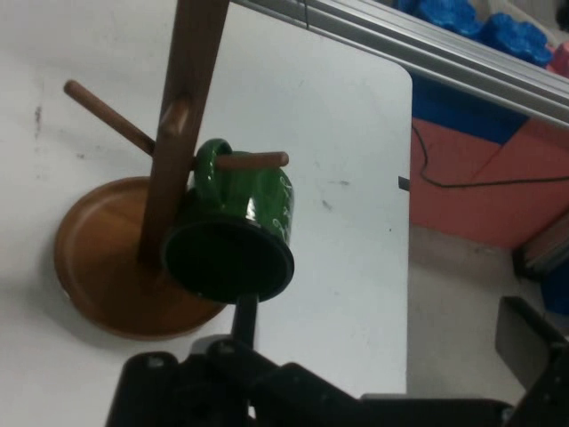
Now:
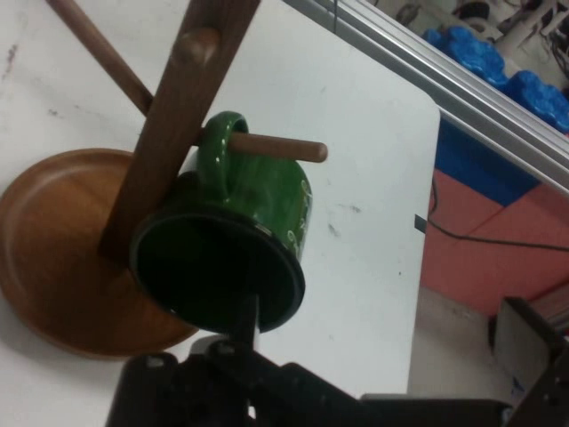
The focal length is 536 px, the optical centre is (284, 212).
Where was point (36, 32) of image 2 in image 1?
[52, 91]
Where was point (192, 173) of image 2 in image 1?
[194, 190]
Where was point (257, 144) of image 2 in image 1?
[236, 162]
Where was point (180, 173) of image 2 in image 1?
[187, 191]
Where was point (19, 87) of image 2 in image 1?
[49, 141]
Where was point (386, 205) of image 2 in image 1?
[371, 174]
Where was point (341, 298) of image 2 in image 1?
[342, 260]
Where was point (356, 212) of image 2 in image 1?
[345, 185]
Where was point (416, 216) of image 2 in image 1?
[400, 178]
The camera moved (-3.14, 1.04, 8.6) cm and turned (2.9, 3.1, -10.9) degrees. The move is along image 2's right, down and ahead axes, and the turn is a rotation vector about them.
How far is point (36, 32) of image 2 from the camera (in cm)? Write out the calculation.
Same point in image 1: (52, 91)
Lens distortion: small
With the camera's turn undone = (52, 91) rotated by (-2.9, -3.1, 10.9) degrees = (45, 72)
Disparity in y = 72 - 32 = 40 px
Pixels from centre = 72 - 212 = -140 px
Depth = (focal length * move down - pixels from centre * move ahead) / disparity = (536 * 1.04 - (-140) * 8.6) / 40 = (557.44 - (-1204)) / 40 = 1761.44 / 40 = 44.0 cm
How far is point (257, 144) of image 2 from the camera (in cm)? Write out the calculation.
Same point in image 1: (236, 162)
Lens distortion: small
With the camera's turn undone = (236, 162) rotated by (-2.9, -3.1, 10.9) degrees = (215, 178)
Disparity in x = 215 - 257 = -42 px
Pixels from centre = 215 - 284 = -69 px
Depth = (focal length * move right - pixels from centre * move ahead) / disparity = (536 * (-3.14) - (-69) * 8.6) / (-42) = (-1683.04 - (-593.4)) / (-42) = -1089.64 / (-42) = 25.9 cm
